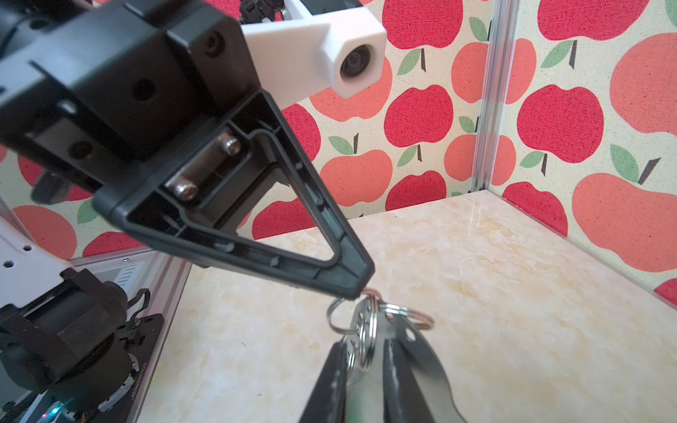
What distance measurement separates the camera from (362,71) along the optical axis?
0.146 metres

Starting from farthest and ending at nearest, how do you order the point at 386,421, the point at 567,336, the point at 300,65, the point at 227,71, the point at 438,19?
the point at 438,19 > the point at 567,336 > the point at 300,65 > the point at 227,71 > the point at 386,421

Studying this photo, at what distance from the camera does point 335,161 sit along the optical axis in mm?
642

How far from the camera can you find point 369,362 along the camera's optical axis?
0.282 ft

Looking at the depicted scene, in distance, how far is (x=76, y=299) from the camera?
305 millimetres

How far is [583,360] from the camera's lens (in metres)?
0.321

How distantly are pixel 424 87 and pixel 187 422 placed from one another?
67.1 cm

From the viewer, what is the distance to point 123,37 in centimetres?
7.8

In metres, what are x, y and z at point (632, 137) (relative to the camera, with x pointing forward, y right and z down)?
(0.396, 0.475, -0.112)

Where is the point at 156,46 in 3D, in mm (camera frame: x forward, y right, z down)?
(81, -51, -44)

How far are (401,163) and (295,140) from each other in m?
0.614

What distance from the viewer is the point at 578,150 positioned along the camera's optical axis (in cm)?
48.3

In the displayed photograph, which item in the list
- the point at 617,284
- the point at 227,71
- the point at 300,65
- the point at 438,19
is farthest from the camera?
the point at 438,19

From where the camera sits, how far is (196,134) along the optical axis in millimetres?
100

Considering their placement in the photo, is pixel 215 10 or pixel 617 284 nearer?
pixel 215 10

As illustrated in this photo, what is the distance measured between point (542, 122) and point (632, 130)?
0.532ft

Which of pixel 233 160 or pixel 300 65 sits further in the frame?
pixel 300 65

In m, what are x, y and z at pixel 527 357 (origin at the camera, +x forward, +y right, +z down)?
(0.333, 0.237, 0.172)

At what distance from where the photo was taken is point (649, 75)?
0.361m

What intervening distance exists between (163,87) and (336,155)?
55.8cm

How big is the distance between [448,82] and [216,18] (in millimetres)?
656

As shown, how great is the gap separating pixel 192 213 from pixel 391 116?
0.595 metres

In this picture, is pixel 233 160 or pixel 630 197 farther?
pixel 630 197
